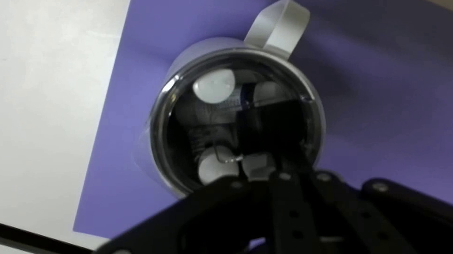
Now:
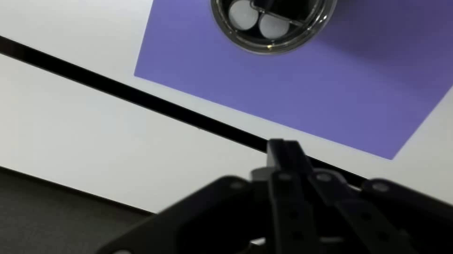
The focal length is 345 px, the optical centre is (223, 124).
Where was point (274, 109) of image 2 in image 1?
out of view
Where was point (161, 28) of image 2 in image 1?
[106, 172]
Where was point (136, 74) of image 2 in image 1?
[75, 230]
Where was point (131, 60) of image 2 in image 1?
[69, 212]
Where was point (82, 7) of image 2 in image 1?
[5, 153]
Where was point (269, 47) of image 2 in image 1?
hidden
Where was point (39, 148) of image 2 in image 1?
out of view
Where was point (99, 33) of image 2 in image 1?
[27, 183]
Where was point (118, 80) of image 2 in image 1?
[52, 237]
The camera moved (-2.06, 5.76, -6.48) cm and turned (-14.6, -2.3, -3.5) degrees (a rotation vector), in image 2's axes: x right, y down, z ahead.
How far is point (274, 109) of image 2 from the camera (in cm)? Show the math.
In image 1: out of view, so can't triangulate
Estimated depth ≈ 39.0 cm
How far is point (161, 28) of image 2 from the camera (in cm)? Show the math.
In image 1: (106, 172)
Lens distortion: small
With the camera's turn undone = (106, 172) rotated by (14.6, 2.3, 3.5) degrees = (121, 77)
Shift in y = 77 - 28 = 49 px
Pixels from centre = 77 - 124 = -47 px
Depth = (focal length × move down - pixels from centre × move ahead) / shift = (345 × 5.76 - (-47) × (-6.48)) / 49 = (1987.2 - 304.56) / 49 = 1682.64 / 49 = 34.3 cm
